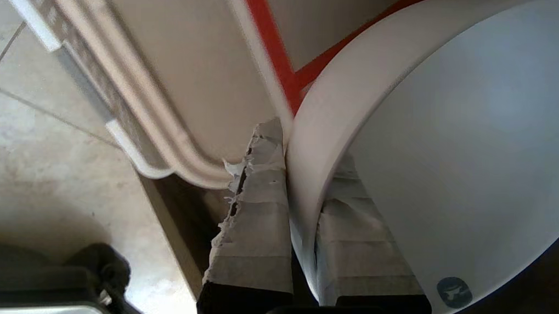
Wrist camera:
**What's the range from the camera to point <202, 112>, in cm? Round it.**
It's about 26 centimeters away.

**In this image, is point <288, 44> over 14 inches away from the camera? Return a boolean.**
false

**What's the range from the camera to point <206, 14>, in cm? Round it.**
24 centimeters.

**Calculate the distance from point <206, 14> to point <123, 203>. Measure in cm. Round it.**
That's roughly 55 centimeters.

